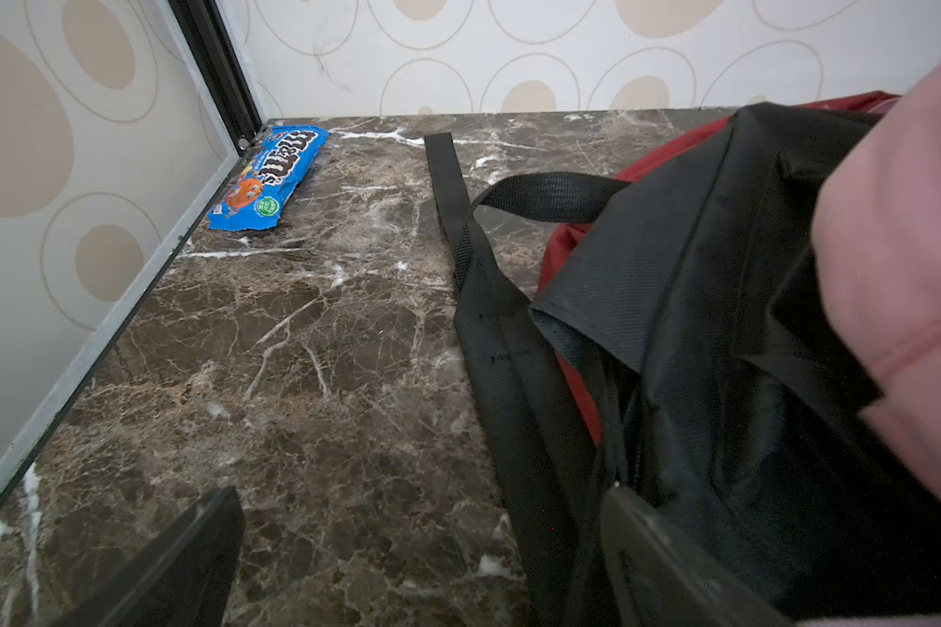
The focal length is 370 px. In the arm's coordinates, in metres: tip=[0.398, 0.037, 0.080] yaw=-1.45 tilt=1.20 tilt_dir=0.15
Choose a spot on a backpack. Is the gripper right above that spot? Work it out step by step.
Backpack: pixel (671, 325)
Going straight down, the gripper lands at: (433, 556)
Gap right in the image ≈ 0.091 m
Gap up in the image ≈ 0.056 m
Image right, in the arm's axes = (cos(yaw), sin(yaw)) = (cos(-1.45), sin(-1.45)) = (0.121, -0.993)
Image up, in the arm's axes = (-sin(yaw), cos(yaw)) = (0.993, 0.121)
Move = gap right * image right + gap up * image up = 0.091 * (0.121, -0.993) + 0.056 * (0.993, 0.121) = (0.067, -0.084) m
Target = tip + move = (0.398, 0.037) + (0.067, -0.084) = (0.465, -0.047) m
Distance to move = sqrt(0.067^2 + (-0.084)^2) = 0.107 m
Lined up (within 0.02 m)? 0.107 >= 0.02, so no
